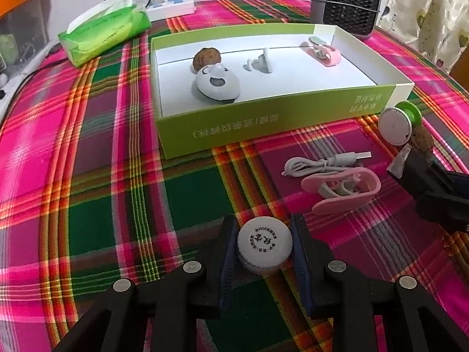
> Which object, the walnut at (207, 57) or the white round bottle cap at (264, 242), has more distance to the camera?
the walnut
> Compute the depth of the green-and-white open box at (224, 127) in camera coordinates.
about 15.1 centimetres
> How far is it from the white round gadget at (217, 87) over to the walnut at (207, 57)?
about 5.0 centimetres
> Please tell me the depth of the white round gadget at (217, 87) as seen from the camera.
about 18.0 centimetres
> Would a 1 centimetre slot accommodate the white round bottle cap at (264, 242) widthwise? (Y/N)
N
